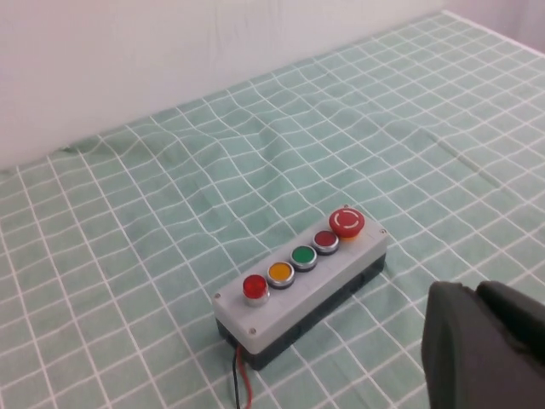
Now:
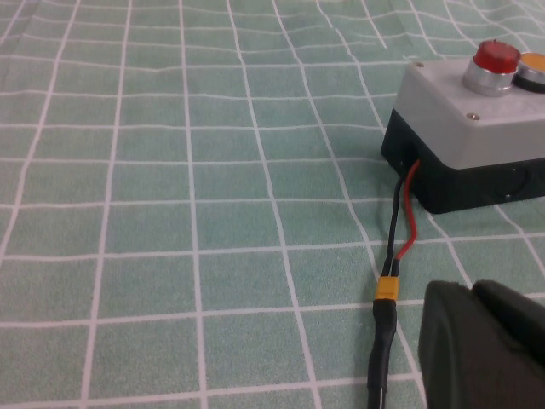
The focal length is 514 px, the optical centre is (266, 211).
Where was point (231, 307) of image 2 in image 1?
out of view
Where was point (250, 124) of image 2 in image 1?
[134, 350]
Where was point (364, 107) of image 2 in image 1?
[201, 297]
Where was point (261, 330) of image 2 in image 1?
out of view
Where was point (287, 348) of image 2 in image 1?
out of view
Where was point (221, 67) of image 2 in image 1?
[99, 305]
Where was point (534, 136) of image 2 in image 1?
[291, 314]
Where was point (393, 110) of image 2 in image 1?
[214, 319]
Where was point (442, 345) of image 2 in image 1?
on the gripper
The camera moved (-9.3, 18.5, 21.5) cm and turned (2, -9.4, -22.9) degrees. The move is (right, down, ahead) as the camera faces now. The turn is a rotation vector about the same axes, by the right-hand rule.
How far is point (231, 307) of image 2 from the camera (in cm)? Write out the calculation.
Same point in image 1: out of view, so can't triangulate
Depth ≈ 25.5 cm
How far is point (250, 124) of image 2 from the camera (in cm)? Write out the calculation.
Same point in image 1: (134, 350)
Lens distortion: small
With the camera's turn undone = (134, 350) rotated by (-2, 9.4, 22.9) degrees = (173, 319)
Disparity in y = 319 - 124 = 195 px
Pixels from centre = 319 - 211 = 108 px
Depth = (focal length · move down - pixels from centre · move ahead) / disparity = (514 · 18.5 - 108 · 21.5) / 195 = (9509 - 2322) / 195 = 7187 / 195 = 36.9 cm
